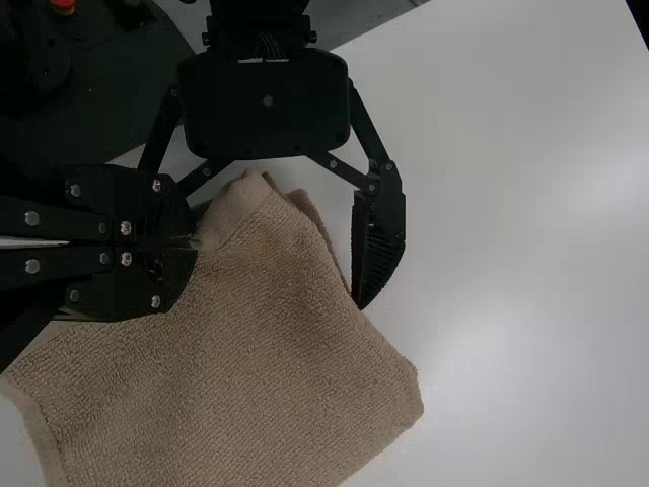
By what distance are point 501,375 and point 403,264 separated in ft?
0.482

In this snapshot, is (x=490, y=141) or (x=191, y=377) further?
(x=490, y=141)

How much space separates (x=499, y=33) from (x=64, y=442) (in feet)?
1.633

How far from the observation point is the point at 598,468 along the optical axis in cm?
40.5

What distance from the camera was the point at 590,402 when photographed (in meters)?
0.414

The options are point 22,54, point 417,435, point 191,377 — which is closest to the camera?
point 191,377

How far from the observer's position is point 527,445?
36.8 cm

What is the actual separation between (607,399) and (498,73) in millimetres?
366

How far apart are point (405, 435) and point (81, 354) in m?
0.237

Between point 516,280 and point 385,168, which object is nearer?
point 385,168

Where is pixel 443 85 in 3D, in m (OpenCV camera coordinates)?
(0.107, -0.146, 0.372)

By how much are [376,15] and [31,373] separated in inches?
59.91

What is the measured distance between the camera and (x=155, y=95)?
714 millimetres

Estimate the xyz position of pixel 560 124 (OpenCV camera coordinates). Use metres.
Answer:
(0.258, -0.131, 0.443)

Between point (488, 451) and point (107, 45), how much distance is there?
81.6 cm

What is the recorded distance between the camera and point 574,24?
476 millimetres

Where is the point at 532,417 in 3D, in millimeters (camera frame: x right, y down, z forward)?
(193, 168, 375)

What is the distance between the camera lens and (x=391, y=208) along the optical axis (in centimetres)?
24.1

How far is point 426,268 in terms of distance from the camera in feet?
1.121

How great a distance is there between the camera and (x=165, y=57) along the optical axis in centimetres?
73.0

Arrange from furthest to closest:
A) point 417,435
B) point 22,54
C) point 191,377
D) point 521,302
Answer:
point 22,54, point 521,302, point 417,435, point 191,377

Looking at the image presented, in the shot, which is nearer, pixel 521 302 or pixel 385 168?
pixel 385 168

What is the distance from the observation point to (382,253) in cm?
24.5
